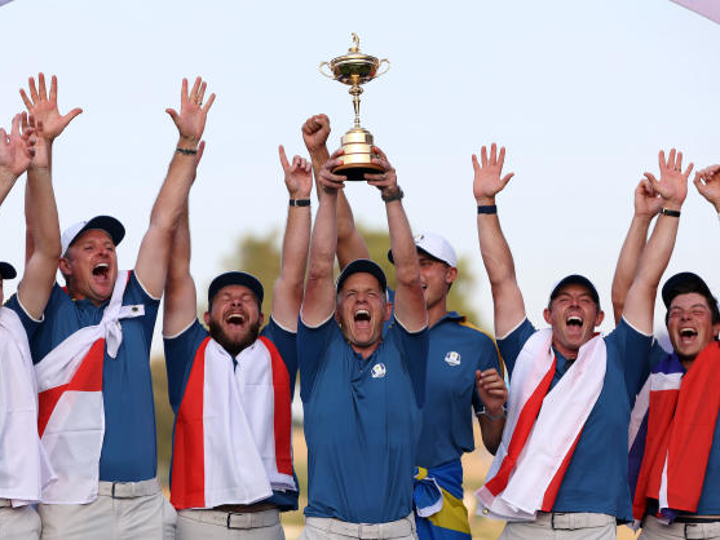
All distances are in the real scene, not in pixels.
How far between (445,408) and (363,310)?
4.60 ft

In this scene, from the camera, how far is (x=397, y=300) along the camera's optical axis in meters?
11.5

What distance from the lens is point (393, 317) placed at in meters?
12.0

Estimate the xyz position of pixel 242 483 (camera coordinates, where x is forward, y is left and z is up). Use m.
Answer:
(12.04, 0.57, -1.04)

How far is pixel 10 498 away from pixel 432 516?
2.63m

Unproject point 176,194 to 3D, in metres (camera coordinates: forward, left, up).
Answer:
(12.19, 0.90, 0.37)

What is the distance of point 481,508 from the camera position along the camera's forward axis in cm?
1238

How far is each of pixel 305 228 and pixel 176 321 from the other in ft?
2.89

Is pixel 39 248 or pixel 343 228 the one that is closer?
pixel 39 248

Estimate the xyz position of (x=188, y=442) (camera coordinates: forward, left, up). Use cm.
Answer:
(1228, 85, -85)

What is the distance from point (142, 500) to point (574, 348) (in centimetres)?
235

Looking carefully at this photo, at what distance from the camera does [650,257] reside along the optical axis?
12.4 meters

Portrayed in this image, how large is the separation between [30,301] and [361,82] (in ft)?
7.49

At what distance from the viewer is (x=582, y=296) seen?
12.6m

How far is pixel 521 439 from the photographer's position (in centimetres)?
1217

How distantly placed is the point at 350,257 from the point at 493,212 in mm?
1261

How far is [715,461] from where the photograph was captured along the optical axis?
12.1 metres

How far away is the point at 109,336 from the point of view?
11.7 m

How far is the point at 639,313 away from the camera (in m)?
12.2

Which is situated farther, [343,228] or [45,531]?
[343,228]
